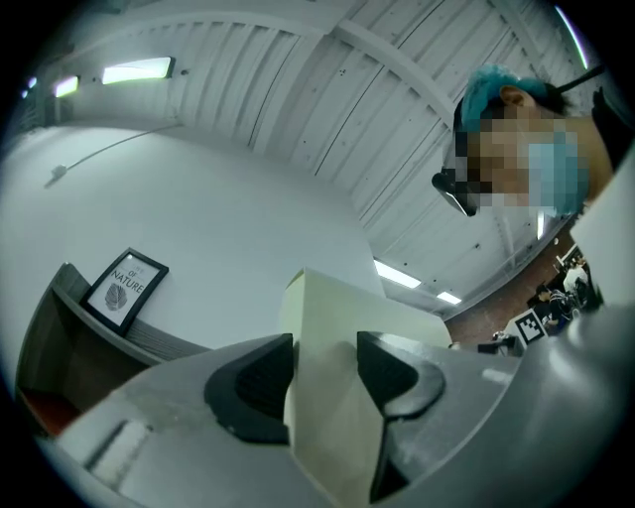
Q1. camera to the spot at pixel (219, 169) distance pls
Give it in metres. Round it.
A1. 0.7

Q2. Which is further off, the spot at pixel (368, 224) or the point at (332, 327)?
A2. spot at pixel (368, 224)

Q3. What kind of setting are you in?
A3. You are indoors, in a room with white walls and a ribbed white ceiling fitted with bright lights.

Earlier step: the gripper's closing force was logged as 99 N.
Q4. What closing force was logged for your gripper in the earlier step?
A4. The logged closing force was 99 N.

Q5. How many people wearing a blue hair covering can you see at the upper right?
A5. There is one person wearing a blue hair covering.

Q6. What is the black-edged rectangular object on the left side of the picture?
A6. It is a black picture frame holding a white print with dark lettering and a dark design.

